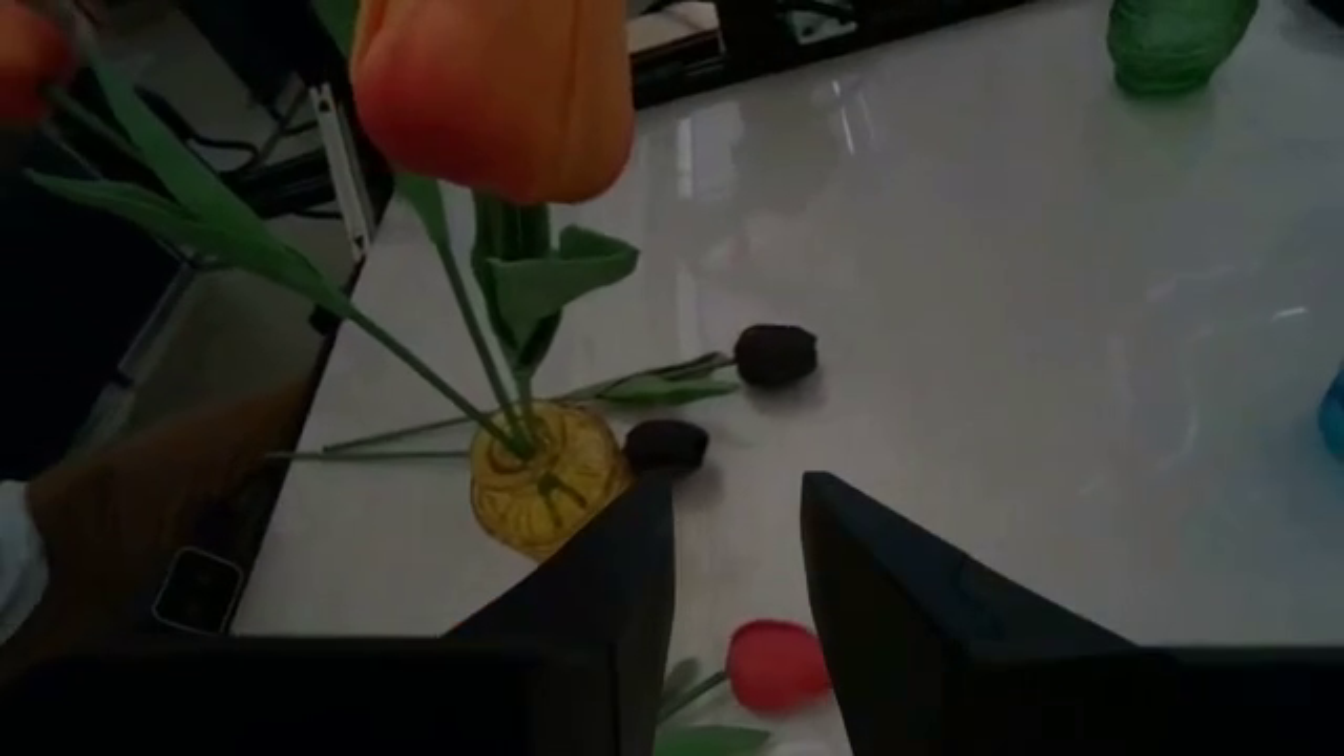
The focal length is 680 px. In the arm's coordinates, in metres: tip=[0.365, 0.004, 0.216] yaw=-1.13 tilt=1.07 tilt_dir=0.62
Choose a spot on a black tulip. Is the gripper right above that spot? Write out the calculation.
Black tulip: pixel (778, 347)
Going straight down, the gripper lands at: (876, 753)
Gap right in the image ≈ -0.016 m
Gap up in the image ≈ 0.193 m
Image right, in the arm's axes = (cos(yaw), sin(yaw)) = (cos(-1.13), sin(-1.13)) = (0.427, -0.904)
Image up, in the arm's axes = (-sin(yaw), cos(yaw)) = (0.904, 0.427)
Move = gap right · image right + gap up · image up = -0.016 · (0.427, -0.904) + 0.193 · (0.904, 0.427) = (0.168, 0.097) m
Target = tip + move = (0.365, 0.004) + (0.168, 0.097) = (0.533, 0.101) m
Distance to move = √(0.168² + 0.097²) = 0.194 m
Lined up (within 0.02 m)? 0.194 ≥ 0.02, so no
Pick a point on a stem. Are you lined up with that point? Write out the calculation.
Stem: pixel (717, 679)
Going straight down, the gripper lands at: (876, 753)
Gap right in the image ≈ -0.062 m
Gap up in the image ≈ 0.032 m
Image right, in the arm's axes = (cos(yaw), sin(yaw)) = (cos(-1.13), sin(-1.13)) = (0.427, -0.904)
Image up, in the arm's axes = (-sin(yaw), cos(yaw)) = (0.904, 0.427)
Move = gap right · image right + gap up · image up = -0.062 · (0.427, -0.904) + 0.032 · (0.904, 0.427) = (0.002, 0.070) m
Target = tip + move = (0.365, 0.004) + (0.002, 0.070) = (0.367, 0.074) m
Distance to move = √(0.002² + 0.070²) = 0.070 m
Lined up (within 0.02 m)? 0.070 ≥ 0.02, so no
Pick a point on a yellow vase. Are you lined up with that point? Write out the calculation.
Yellow vase: pixel (538, 496)
Going straight down, the gripper lands at: (876, 753)
Gap right in the image ≈ -0.114 m
Gap up in the image ≈ 0.087 m
Image right, in the arm's axes = (cos(yaw), sin(yaw)) = (cos(-1.13), sin(-1.13)) = (0.427, -0.904)
Image up, in the arm's axes = (-sin(yaw), cos(yaw)) = (0.904, 0.427)
Move = gap right · image right + gap up · image up = -0.114 · (0.427, -0.904) + 0.087 · (0.904, 0.427) = (0.030, 0.140) m
Target = tip + move = (0.365, 0.004) + (0.030, 0.140) = (0.395, 0.144) m
Distance to move = √(0.030² + 0.140²) = 0.143 m
Lined up (within 0.02 m)? 0.143 ≥ 0.02, so no
